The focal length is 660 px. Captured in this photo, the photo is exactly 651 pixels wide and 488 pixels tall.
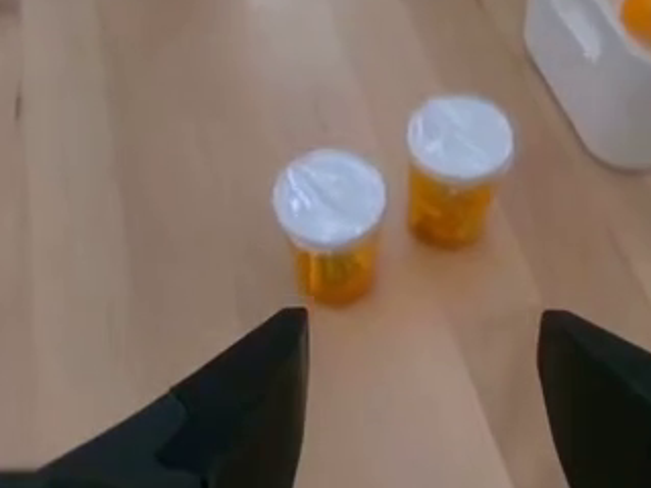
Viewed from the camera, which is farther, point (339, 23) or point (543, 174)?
point (339, 23)

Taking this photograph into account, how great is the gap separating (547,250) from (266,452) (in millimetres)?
264

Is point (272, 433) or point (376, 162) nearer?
point (272, 433)

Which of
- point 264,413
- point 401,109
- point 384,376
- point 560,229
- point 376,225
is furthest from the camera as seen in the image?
point 401,109

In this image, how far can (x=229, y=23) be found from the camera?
41.2cm

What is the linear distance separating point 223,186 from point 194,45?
4.30 inches

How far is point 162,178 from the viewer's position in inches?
13.83

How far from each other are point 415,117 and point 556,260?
10.2cm

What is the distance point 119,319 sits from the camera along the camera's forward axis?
0.310 meters

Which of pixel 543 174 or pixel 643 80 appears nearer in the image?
pixel 643 80

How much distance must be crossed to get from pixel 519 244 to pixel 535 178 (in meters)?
0.042

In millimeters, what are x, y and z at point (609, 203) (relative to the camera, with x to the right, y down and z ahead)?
(146, -21, 330)

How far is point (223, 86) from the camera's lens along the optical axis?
38.4cm

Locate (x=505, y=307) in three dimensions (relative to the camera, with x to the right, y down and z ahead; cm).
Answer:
(8.4, 2.9, 30.4)

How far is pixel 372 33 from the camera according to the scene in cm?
40.3

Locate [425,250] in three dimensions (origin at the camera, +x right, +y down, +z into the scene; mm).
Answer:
(49, 3, 322)

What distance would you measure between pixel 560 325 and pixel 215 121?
29.8 cm

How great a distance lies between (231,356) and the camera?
0.293ft

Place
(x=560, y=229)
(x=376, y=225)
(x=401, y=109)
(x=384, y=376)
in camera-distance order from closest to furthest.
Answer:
(x=376, y=225) < (x=384, y=376) < (x=560, y=229) < (x=401, y=109)

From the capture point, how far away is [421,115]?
0.282 m

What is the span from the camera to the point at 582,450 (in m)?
0.089

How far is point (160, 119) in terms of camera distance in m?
0.373

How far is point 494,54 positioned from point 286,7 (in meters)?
0.134
